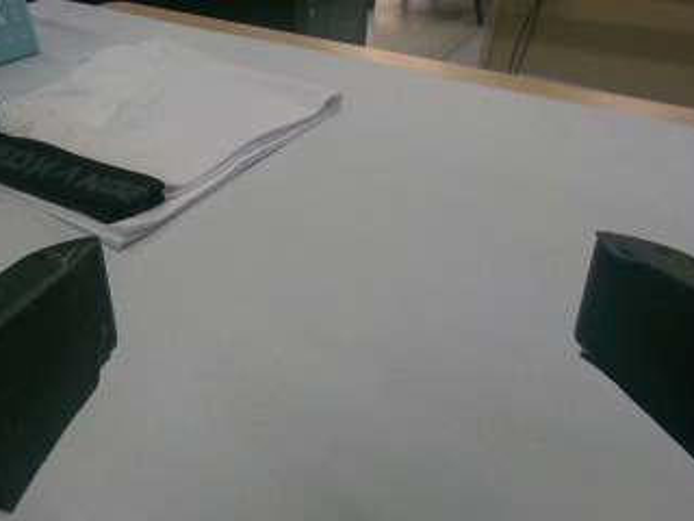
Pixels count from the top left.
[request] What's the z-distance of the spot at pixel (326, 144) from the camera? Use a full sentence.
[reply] The camera is separated from the spot at pixel (326, 144) by 12.9 inches.
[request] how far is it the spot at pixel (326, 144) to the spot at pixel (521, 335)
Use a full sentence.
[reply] The distance separating the spot at pixel (326, 144) and the spot at pixel (521, 335) is roughly 7.5 inches.
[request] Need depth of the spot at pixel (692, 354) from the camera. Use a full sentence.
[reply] The range from the camera to the spot at pixel (692, 354) is 2.9 inches.
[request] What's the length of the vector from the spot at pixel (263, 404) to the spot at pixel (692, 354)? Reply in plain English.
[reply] Straight-line distance, the spot at pixel (263, 404) to the spot at pixel (692, 354): 5.3 inches.
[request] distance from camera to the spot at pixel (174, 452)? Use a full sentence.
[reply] From the viewpoint of this photo, the spot at pixel (174, 452) is 6.1 inches away.
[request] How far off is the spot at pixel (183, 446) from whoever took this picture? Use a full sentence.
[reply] Relative to the camera, the spot at pixel (183, 446) sits at a depth of 6.2 inches.
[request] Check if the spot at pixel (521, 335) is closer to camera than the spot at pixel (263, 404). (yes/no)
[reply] No.
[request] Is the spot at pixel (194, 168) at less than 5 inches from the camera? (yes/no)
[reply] No.
